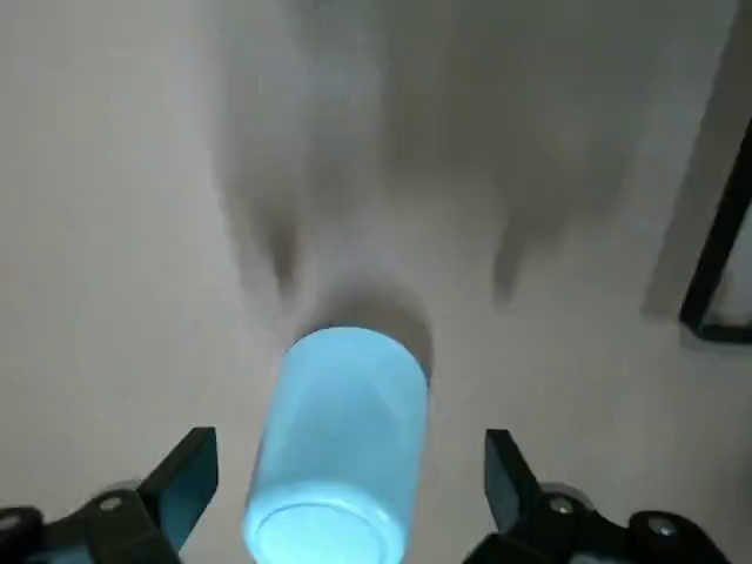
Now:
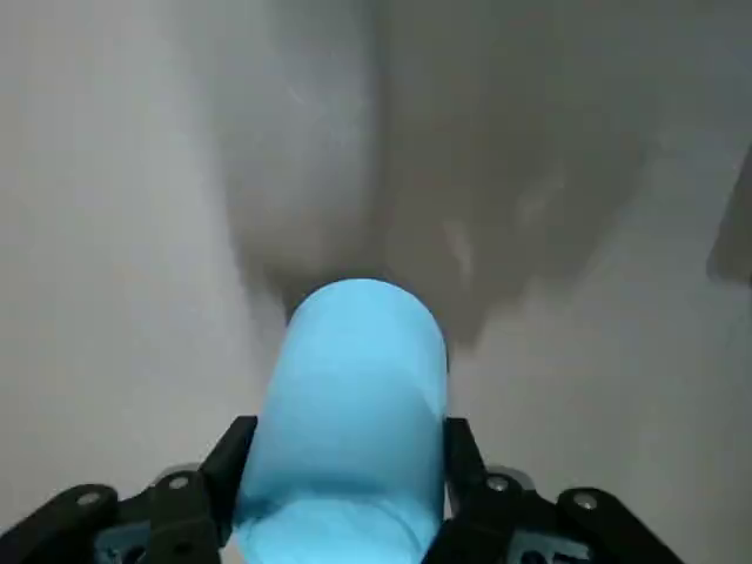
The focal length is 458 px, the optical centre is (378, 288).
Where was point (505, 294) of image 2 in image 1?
[471, 331]
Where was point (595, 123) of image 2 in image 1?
[543, 195]
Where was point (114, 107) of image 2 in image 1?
[134, 174]
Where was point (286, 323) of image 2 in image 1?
[281, 354]
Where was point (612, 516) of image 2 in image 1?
on the gripper
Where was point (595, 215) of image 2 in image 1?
[545, 268]
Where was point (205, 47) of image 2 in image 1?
[213, 127]
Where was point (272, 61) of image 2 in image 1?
[270, 140]
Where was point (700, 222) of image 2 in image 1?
[633, 275]
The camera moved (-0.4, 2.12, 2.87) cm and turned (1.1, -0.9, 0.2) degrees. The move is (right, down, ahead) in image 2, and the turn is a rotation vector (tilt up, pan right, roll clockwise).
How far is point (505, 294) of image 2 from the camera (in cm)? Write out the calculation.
Same point in image 1: (471, 331)
Lens distortion: small
Without the rotation = (471, 331) rotated by (-1.1, 0.9, -0.2) degrees = (479, 340)
Disparity in y = 340 - 294 = 46 px
Pixels from centre = 340 - 288 = 52 px
Depth = (focal length * move down - pixels from centre * move ahead) / disparity = (458 * 2.12 - 52 * 2.87) / 46 = (970.96 - 149.24) / 46 = 821.72 / 46 = 17.9 cm
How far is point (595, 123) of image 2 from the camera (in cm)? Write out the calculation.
Same point in image 1: (543, 195)
Lens distortion: small
Without the rotation = (543, 195) rotated by (-1.1, 0.9, -0.2) degrees = (550, 203)
Disparity in y = 203 - 123 = 80 px
Pixels from centre = 203 - 288 = -85 px
Depth = (focal length * move down - pixels from centre * move ahead) / disparity = (458 * 2.12 - (-85) * 2.87) / 80 = (970.96 - (-243.95)) / 80 = 1214.91 / 80 = 15.2 cm
